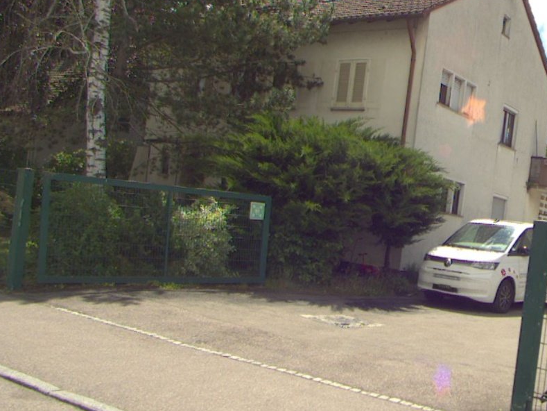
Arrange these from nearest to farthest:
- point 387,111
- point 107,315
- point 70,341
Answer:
point 70,341
point 107,315
point 387,111

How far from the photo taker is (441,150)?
59.9 feet

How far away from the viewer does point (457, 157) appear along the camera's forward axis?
1885cm

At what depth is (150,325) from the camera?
30.1ft

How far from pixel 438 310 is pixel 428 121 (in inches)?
246

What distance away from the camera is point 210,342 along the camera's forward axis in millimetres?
8391

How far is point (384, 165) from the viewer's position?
14036 mm

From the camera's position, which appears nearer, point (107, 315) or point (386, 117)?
point (107, 315)

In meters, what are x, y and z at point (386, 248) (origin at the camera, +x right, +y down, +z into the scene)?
(2.93, 1.06, 17.66)

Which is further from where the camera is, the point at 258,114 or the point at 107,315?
the point at 258,114

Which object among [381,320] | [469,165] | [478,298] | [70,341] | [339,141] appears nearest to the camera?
[70,341]

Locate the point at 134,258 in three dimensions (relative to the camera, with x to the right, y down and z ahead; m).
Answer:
(-2.23, 0.87, 12.24)

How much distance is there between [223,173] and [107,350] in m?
7.11

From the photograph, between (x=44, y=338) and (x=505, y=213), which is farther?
(x=505, y=213)

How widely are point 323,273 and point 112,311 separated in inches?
220

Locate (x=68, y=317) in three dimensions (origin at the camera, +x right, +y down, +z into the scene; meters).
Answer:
(-2.50, 1.38, 9.37)

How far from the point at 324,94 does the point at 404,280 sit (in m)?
6.49

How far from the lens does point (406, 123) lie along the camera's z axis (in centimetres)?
1745

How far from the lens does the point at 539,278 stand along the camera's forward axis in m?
5.31

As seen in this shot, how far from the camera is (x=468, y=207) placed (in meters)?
19.6

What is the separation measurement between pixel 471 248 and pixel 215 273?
5.16 meters

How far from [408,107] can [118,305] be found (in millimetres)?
9859

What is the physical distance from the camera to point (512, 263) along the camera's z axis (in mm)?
13411
